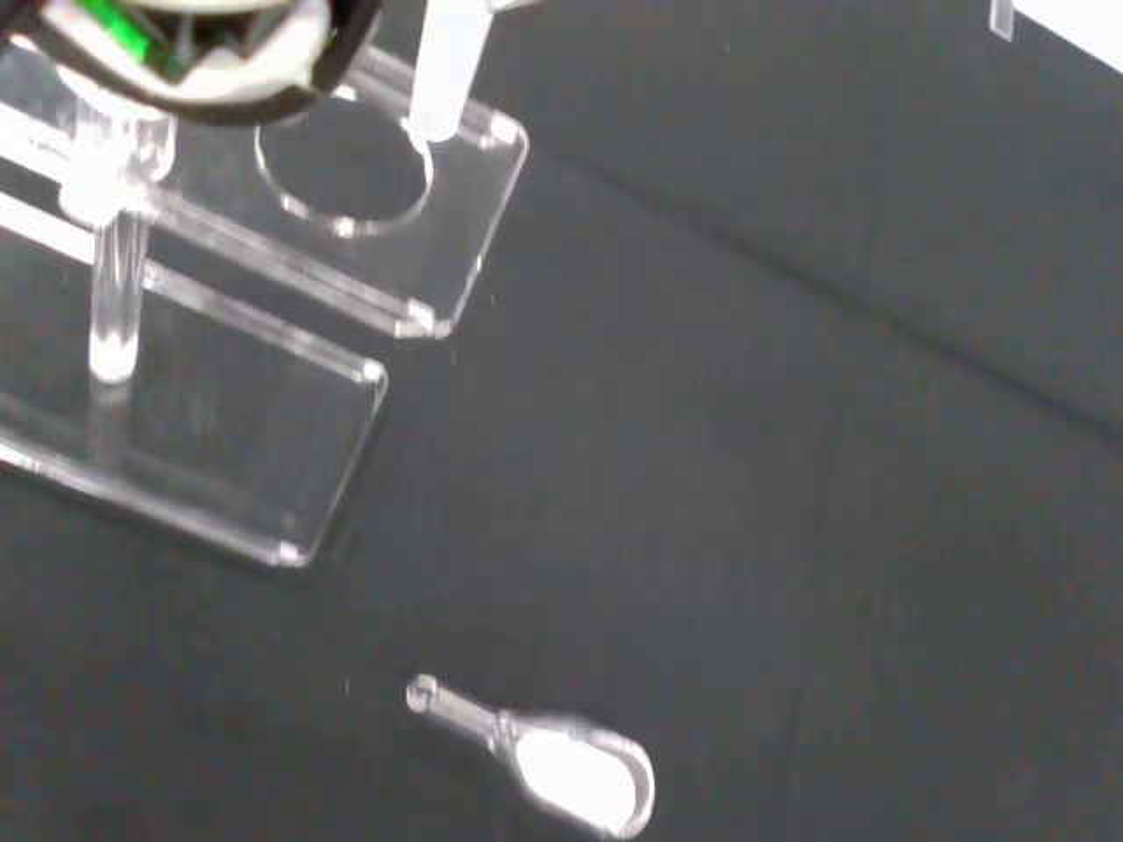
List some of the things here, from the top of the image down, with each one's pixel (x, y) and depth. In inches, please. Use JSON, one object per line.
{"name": "clear acrylic rack", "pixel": [137, 385], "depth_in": 16.8}
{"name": "clear plastic scoop", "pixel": [585, 774], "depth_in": 16.7}

